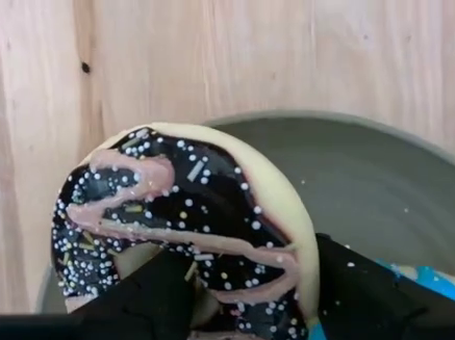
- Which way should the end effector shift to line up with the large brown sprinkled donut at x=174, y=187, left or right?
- Left.
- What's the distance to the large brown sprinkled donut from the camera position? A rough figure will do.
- 8 centimetres.
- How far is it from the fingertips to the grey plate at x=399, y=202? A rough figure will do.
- 6 centimetres.
